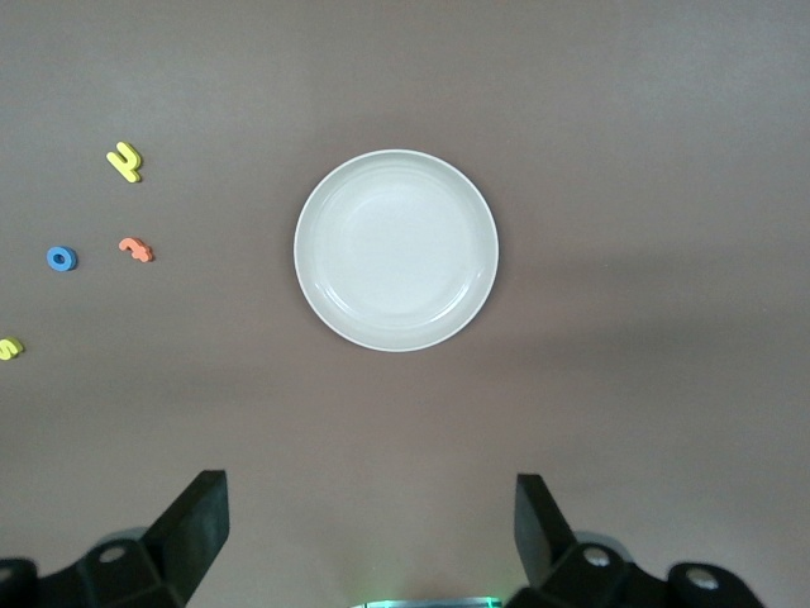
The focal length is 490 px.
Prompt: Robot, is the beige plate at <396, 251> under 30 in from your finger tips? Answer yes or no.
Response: yes

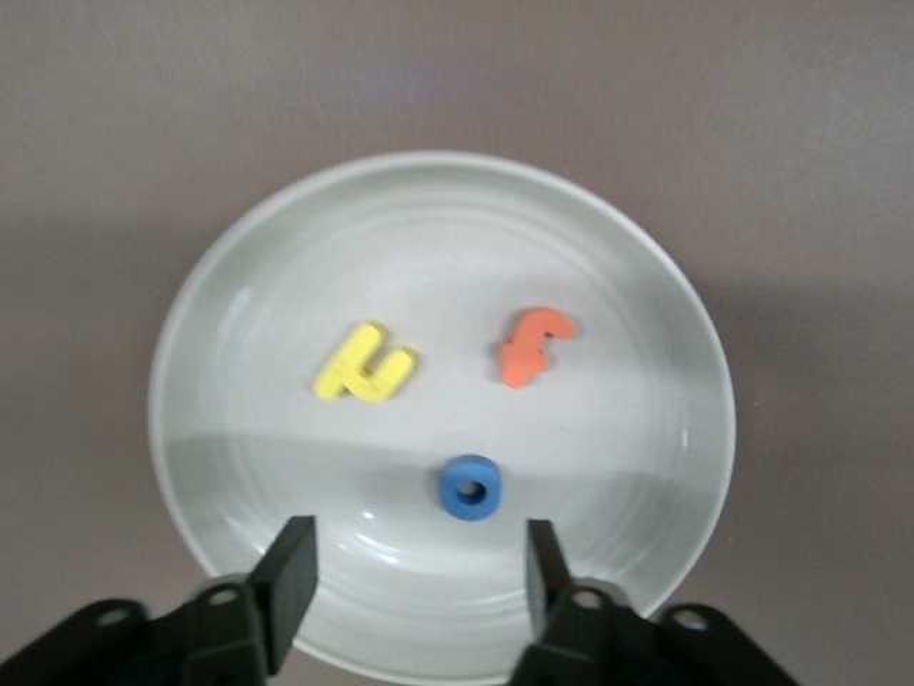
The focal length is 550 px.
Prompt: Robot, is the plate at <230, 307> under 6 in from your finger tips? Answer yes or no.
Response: yes

